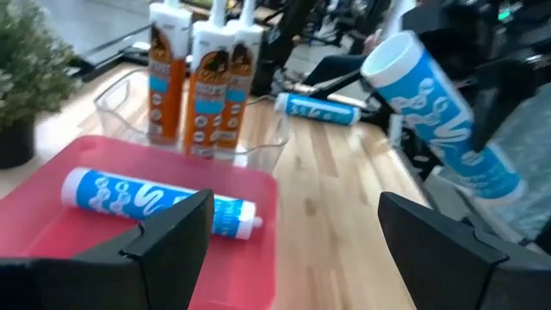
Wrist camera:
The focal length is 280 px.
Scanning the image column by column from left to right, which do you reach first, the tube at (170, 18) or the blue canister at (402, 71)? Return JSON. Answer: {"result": "the tube"}
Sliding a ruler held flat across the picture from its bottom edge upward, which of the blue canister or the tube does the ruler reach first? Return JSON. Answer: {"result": "the blue canister"}
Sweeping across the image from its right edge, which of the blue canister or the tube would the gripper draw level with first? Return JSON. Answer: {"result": "the blue canister"}
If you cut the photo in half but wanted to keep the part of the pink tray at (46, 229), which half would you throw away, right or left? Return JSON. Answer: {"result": "right"}
